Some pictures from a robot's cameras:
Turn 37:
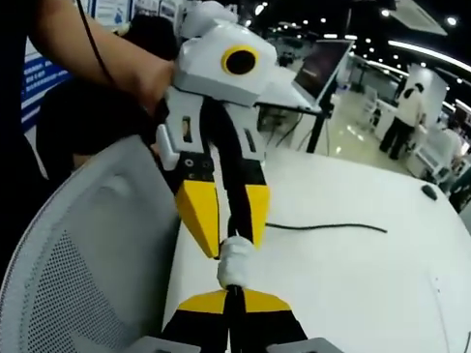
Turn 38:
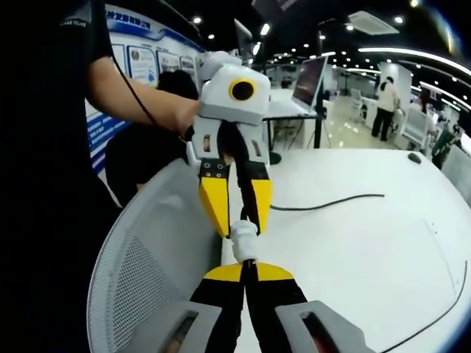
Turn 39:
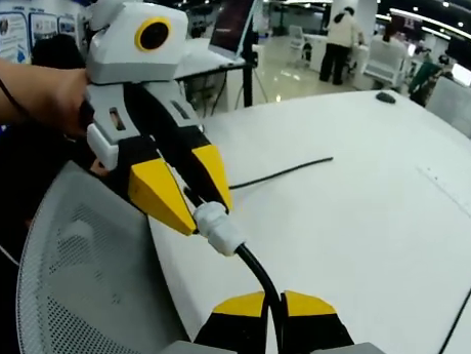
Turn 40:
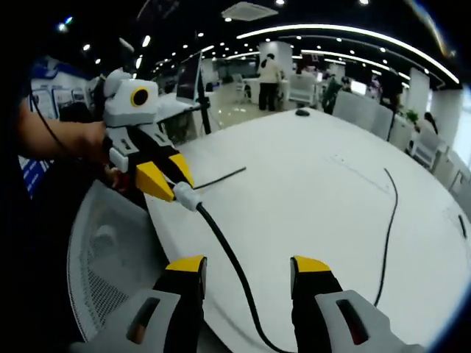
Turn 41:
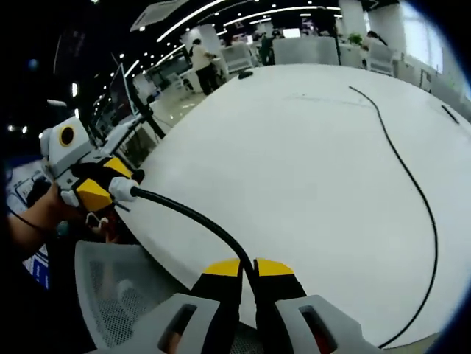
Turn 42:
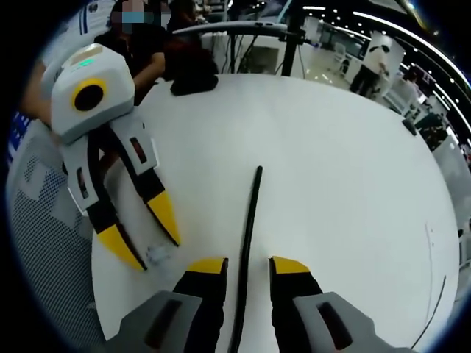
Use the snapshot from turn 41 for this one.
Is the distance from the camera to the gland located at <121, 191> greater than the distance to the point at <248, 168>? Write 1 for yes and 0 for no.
0
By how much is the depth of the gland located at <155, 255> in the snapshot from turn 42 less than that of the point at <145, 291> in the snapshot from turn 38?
1.5 inches
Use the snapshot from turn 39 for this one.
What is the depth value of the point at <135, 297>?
~8.9 inches
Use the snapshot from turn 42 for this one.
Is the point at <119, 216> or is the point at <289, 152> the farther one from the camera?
the point at <289, 152>
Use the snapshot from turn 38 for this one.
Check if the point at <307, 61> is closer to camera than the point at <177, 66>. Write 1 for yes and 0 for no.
1
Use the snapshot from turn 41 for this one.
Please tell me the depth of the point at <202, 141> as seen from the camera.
~17.3 inches
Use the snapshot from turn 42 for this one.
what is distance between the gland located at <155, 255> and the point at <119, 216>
~2.9 inches
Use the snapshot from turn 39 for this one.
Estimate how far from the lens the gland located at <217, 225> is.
~4.4 inches
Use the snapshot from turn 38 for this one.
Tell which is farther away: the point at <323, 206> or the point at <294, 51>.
the point at <294, 51>
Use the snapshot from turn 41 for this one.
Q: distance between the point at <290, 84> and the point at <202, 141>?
~17.1 inches
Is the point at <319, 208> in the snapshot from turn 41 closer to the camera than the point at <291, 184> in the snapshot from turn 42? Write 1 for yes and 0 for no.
0
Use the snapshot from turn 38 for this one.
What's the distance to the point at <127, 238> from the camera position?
~7.2 inches
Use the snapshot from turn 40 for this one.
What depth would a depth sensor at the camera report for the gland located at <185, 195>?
~5.4 inches
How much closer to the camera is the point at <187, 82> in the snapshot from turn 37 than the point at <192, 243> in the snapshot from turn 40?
5.4 inches
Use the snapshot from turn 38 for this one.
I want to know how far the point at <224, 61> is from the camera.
~5.9 inches
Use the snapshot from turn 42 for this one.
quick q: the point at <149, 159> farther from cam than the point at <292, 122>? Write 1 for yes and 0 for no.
0
